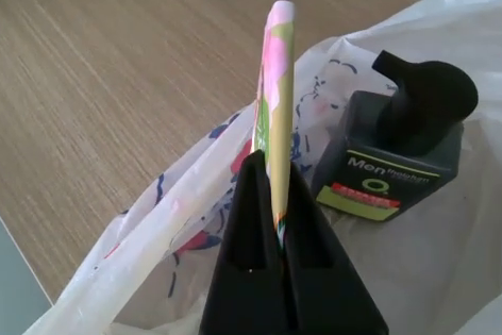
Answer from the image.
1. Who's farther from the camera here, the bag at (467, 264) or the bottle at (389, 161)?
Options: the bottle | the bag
the bag
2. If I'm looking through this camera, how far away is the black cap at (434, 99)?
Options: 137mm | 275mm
137mm
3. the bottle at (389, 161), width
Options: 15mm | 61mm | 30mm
61mm
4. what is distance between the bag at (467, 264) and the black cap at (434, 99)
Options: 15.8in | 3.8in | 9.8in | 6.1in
6.1in
